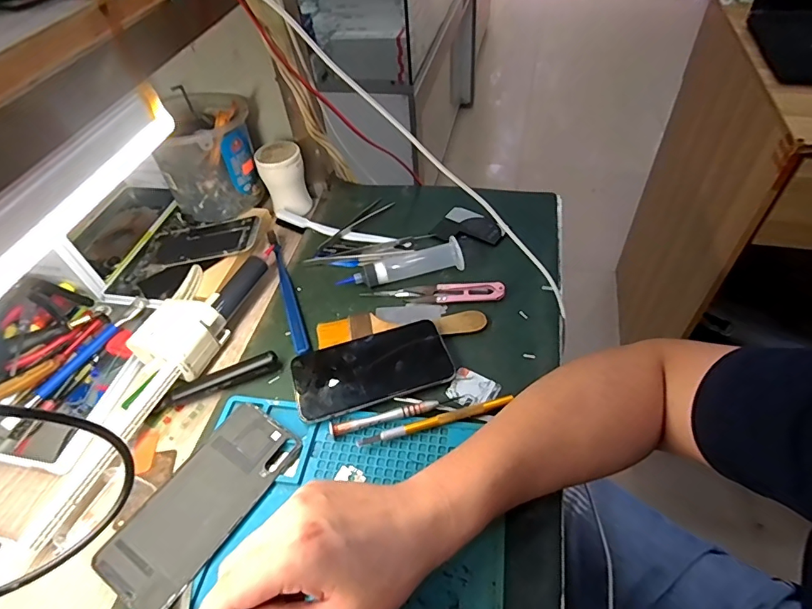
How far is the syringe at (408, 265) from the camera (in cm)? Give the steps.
Edges: (336, 284), (460, 245)
True size across the line of sight ≈ 14.1 cm
Size in the image = sqrt((460 - 336)^2 + (284 - 245)^2) = 130 px
Focal length ≈ 470 px
Distance = focal length * true size / size in the image = 470 * 14.1 / 130 = 51.0 cm
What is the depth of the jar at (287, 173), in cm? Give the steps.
Edges: (279, 140), (299, 215)
True size across the line of sight ≈ 9.7 cm
Size in the image = sqrt((299 - 279)^2 + (215 - 140)^2) = 78 px
Distance = focal length * true size / size in the image = 470 * 9.7 / 78 = 58.4 cm
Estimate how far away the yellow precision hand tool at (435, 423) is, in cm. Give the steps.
Edges: (357, 443), (512, 399)
True size across the line of sight ≈ 13.5 cm
Size in the image = sqrt((512 - 357)^2 + (443 - 399)^2) = 161 px
Distance = focal length * true size / size in the image = 470 * 13.5 / 161 = 39.4 cm
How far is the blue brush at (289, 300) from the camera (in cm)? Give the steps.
Edges: (271, 230), (304, 353)
True size across the line of sight ≈ 13.8 cm
Size in the image = sqrt((304 - 271)^2 + (353 - 230)^2) = 127 px
Distance = focal length * true size / size in the image = 470 * 13.8 / 127 = 51.1 cm
